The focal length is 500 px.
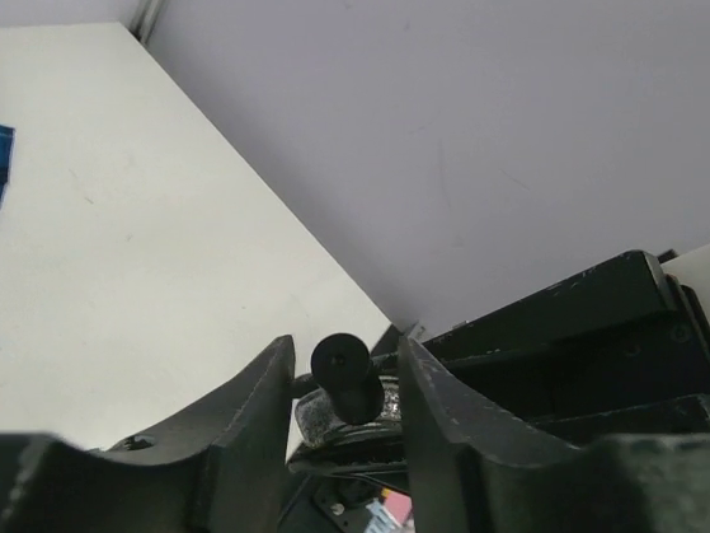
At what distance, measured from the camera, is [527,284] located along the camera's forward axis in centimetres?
78.6

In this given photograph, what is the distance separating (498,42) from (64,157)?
585 mm

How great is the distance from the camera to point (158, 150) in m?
0.75

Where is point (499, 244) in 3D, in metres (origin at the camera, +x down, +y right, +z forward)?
(-0.033, 0.226, 0.780)

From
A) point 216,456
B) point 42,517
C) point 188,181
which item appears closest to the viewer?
point 42,517

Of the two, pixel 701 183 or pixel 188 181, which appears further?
pixel 188 181

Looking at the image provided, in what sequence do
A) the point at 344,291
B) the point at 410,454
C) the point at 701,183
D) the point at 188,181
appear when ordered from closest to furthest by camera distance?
the point at 410,454
the point at 701,183
the point at 188,181
the point at 344,291

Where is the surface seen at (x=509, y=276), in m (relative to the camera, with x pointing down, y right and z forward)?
(0.017, 0.246, 0.794)

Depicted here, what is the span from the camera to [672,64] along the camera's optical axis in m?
0.58

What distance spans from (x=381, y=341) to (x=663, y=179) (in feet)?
1.52

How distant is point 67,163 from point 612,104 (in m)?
0.70

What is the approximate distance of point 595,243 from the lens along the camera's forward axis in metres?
0.71

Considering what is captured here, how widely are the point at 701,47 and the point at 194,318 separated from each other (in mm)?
676

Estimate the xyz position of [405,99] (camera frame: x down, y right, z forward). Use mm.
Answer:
(-246, 75, 748)

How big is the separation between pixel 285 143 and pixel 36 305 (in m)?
0.48

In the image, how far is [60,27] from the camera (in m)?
0.76

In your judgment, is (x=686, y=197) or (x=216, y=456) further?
(x=686, y=197)

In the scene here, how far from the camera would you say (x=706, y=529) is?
0.03 m

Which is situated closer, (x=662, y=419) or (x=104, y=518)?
(x=104, y=518)

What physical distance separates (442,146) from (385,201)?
135 mm

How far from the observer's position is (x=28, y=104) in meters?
0.65

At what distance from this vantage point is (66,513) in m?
0.04

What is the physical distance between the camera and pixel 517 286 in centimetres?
79.6
